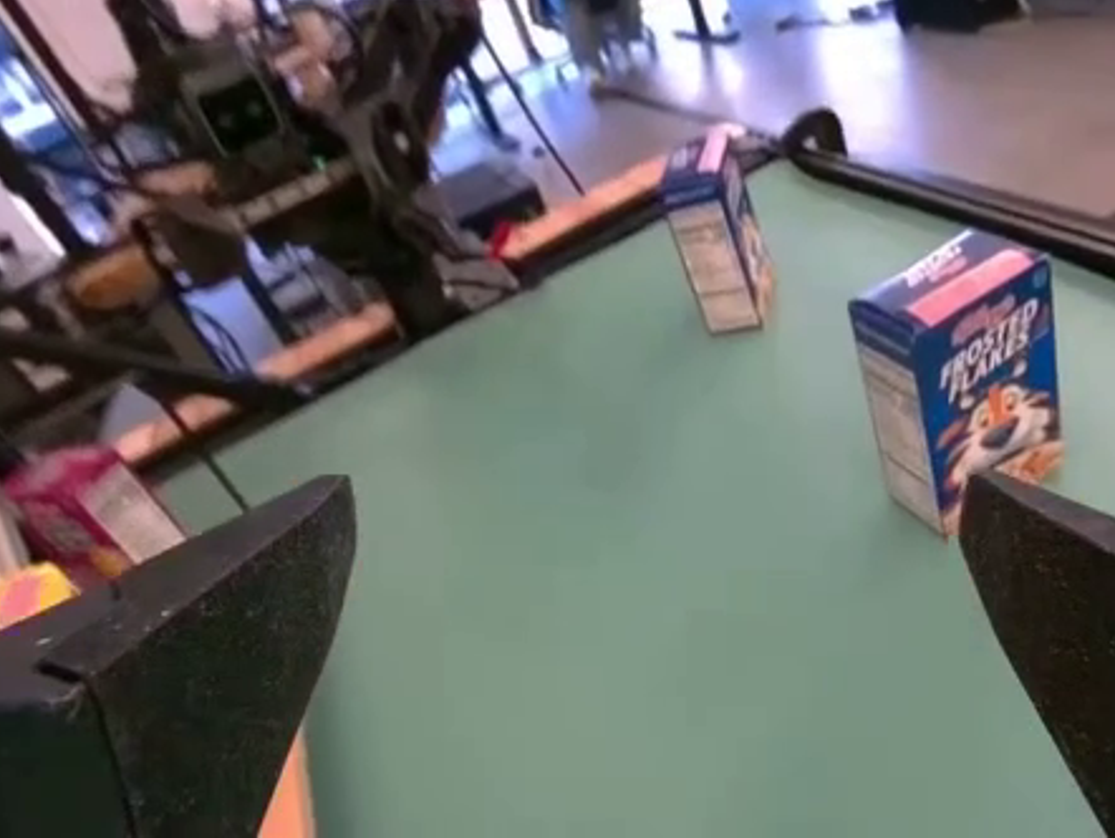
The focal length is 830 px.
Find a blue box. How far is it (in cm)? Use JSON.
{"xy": [954, 319], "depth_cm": 32.3}
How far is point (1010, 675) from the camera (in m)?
0.326
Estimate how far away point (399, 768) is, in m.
0.379
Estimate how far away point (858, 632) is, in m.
0.362
